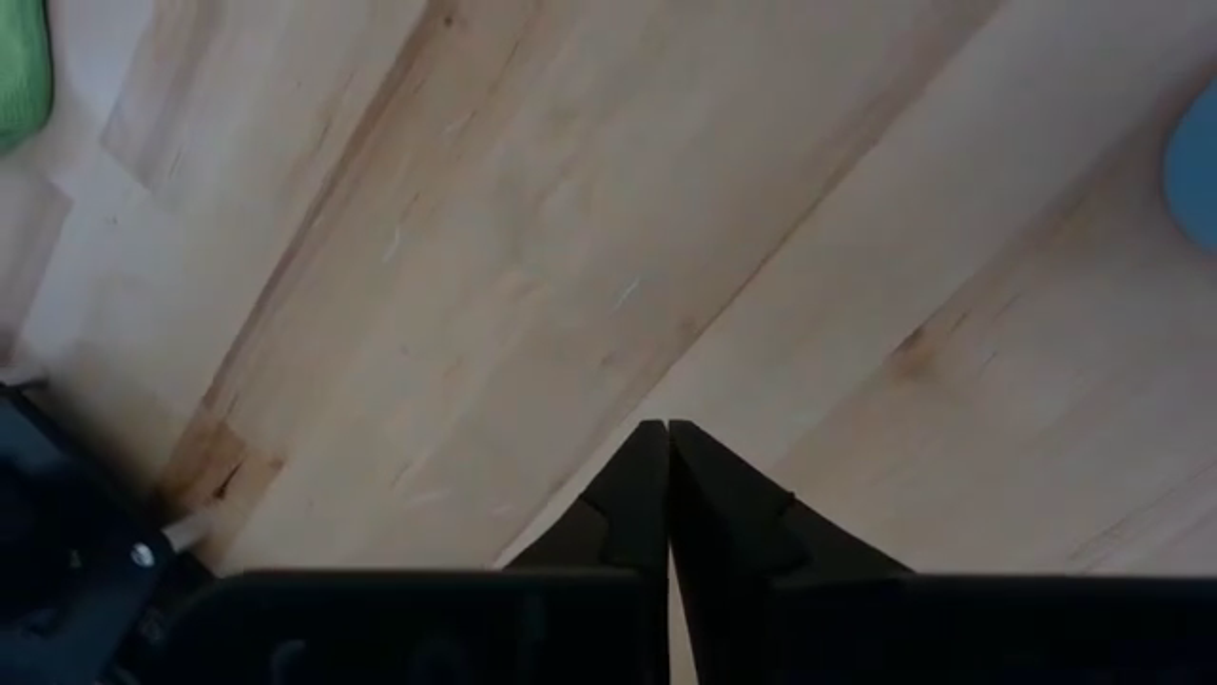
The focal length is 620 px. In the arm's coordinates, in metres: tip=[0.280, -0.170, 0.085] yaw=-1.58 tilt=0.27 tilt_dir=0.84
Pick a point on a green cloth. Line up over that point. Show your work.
Green cloth: at (31, 96)
Spot straight below the gripper: (704, 358)
Error right in the picture ~ -0.264 m
Error up in the picture ~ 0.095 m
Picture right, in the arm's axes = (cos(yaw), sin(yaw)) = (cos(-1.58), sin(-1.58)) = (-0.009, -1.000)
Picture up, in the arm's axes = (-sin(yaw), cos(yaw)) = (1.000, -0.009)
Move = error right * picture right + error up * picture up = -0.264 * (-0.009, -1.000) + 0.095 * (1.000, -0.009) = (0.097, 0.263) m
New position = tip + move = (0.280, -0.170) + (0.097, 0.263) = (0.377, 0.093) m
Distance to move = sqrt(0.097**2 + 0.263**2) = 0.280 m
Already lined up (within 0.02 m)? 0.280 >= 0.02, so no
